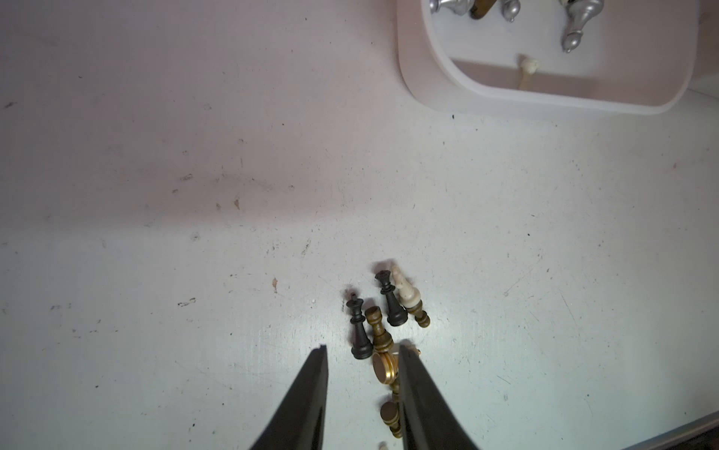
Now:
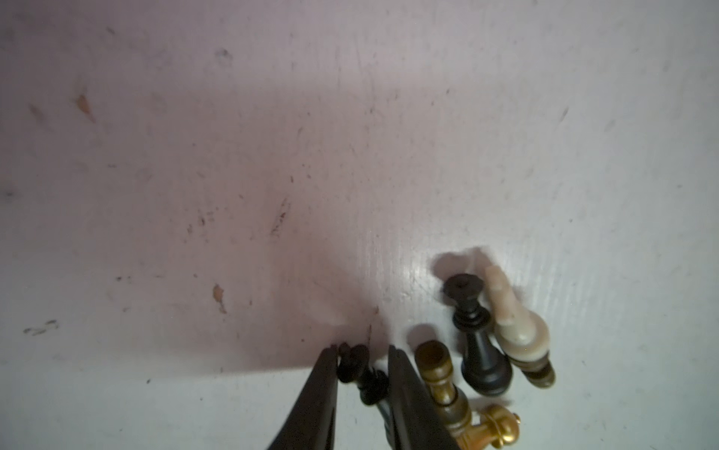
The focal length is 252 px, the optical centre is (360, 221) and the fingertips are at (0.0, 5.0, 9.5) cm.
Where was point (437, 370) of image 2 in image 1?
[373, 315]
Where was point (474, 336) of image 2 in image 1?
[388, 295]
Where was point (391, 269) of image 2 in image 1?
[352, 269]
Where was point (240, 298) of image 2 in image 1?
[284, 285]
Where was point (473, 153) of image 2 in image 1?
[382, 220]
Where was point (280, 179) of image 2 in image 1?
[307, 230]
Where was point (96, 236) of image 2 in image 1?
[226, 255]
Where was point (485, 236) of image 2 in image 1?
[391, 254]
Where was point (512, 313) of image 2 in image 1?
[401, 282]
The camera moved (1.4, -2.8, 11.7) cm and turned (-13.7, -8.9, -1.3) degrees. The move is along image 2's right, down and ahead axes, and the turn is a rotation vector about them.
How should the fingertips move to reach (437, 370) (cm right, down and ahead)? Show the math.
Match in image 1: (373, 315)
Lens distortion: small
Corrected for the turn = (373, 315) rotated by (13.7, 8.9, 1.3) degrees = (410, 253)
Parallax in y = 253 − 370 = -117 px
Pixels from centre = 253 − 221 = 32 px
Depth = (focal length × move down − pixels from centre × move ahead) / parallax = (252 × (-2.8) − 32 × 11.7) / (-117) = (-705.6 − 374.4) / (-117) = -1080 / (-117) = 9.2 cm
Right of the camera ≈ 2.8 cm
Down from the camera ≈ 5.1 cm
Offset = (right, down, depth) − fingertips = (2.8, 5.1, 9.2) − (0.0, 5.0, 9.5) = (2.8, 0.1, -0.3) cm
Would the fingertips close on that exact spot? maybe
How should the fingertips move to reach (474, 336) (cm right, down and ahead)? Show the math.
Match in image 1: (388, 295)
Lens distortion: small
Corrected for the turn = (388, 295) rotated by (13.7, 8.9, 1.3) degrees = (426, 235)
Parallax in y = 235 − 336 = -101 px
Pixels from centre = 235 − 221 = 14 px
Depth = (focal length × move down − pixels from centre × move ahead) / parallax = (252 × (-2.8) − 14 × 11.7) / (-101) = (-705.6 − 163.8) / (-101) = -869.4 / (-101) = 8.6 cm
Right of the camera ≈ 3.9 cm
Down from the camera ≈ 3.7 cm
Offset = (right, down, depth) − fingertips = (3.9, 3.7, 8.6) − (0.0, 5.0, 9.5) = (3.9, -1.3, -0.9) cm
Would the fingertips close on that exact spot? maybe
